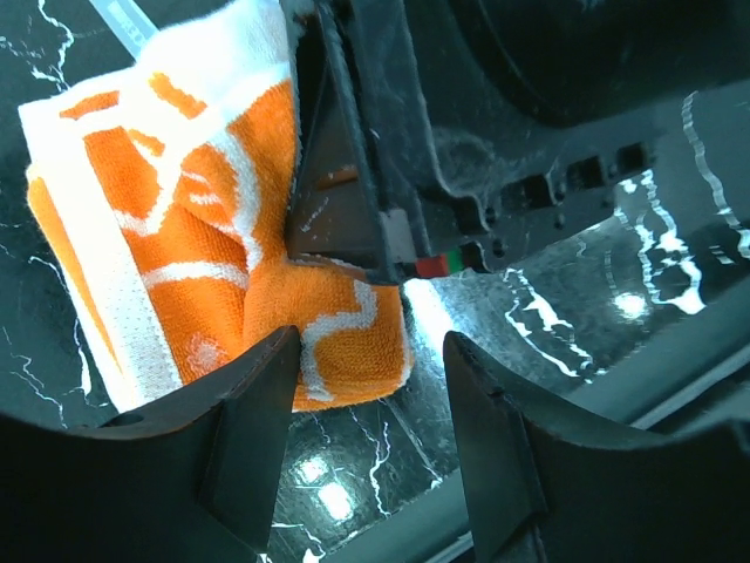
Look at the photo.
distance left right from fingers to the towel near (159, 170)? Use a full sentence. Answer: The left-right offset of the towel with respect to the end effector is 70 mm to the left.
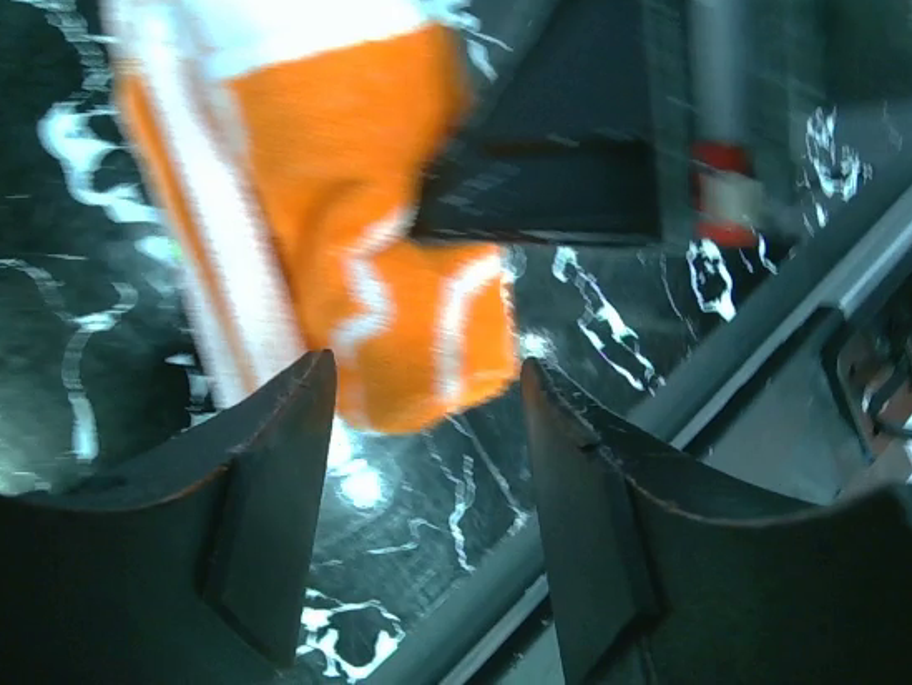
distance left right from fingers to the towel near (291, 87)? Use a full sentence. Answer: The left-right offset of the towel with respect to the end effector is 33 mm to the left.
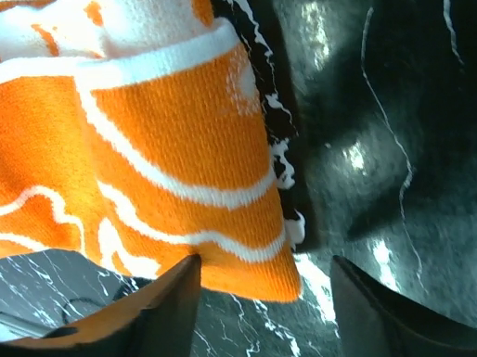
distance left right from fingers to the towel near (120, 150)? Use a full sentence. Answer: The left-right offset of the towel with respect to the end effector is 43 mm to the left.
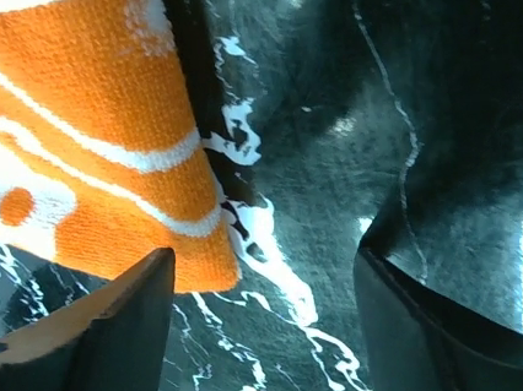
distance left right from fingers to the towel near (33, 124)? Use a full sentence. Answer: The left-right offset of the towel with respect to the end effector is 59 mm to the left.
